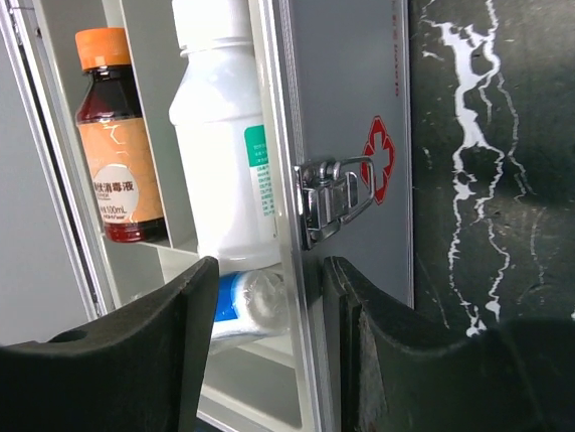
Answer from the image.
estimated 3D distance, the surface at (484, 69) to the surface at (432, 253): 10 centimeters
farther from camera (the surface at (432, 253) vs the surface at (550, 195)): the surface at (432, 253)
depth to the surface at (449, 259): 23 centimeters
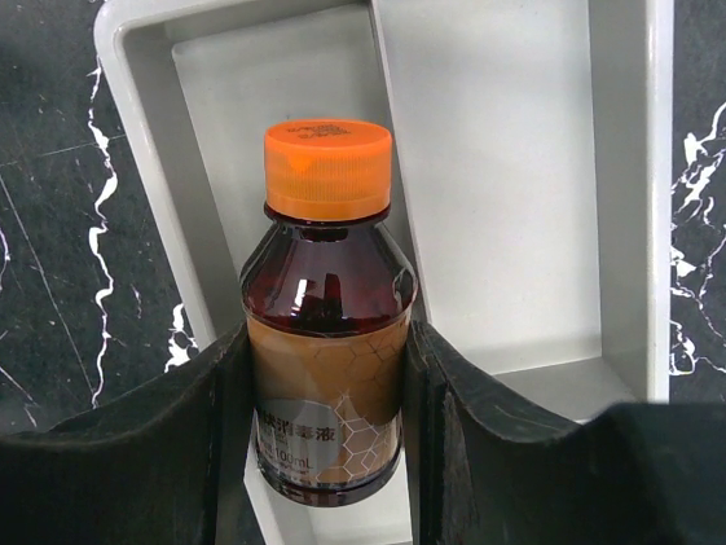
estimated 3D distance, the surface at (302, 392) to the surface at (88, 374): 13 centimeters
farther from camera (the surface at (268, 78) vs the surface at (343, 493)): the surface at (268, 78)
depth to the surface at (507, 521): 6 centimeters
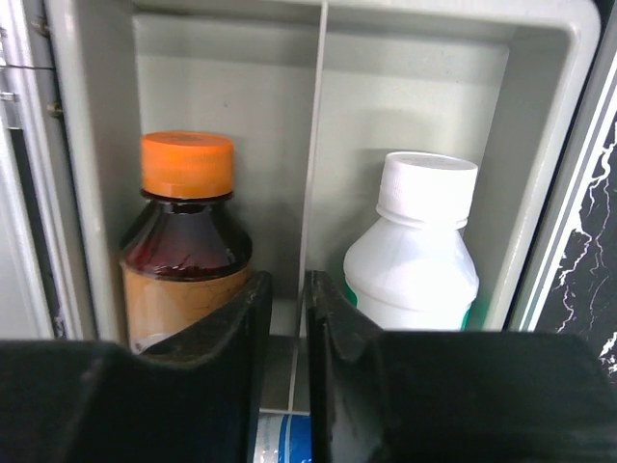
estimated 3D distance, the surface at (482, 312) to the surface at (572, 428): 11 centimeters
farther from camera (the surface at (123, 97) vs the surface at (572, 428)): the surface at (123, 97)
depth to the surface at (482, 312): 13 centimeters
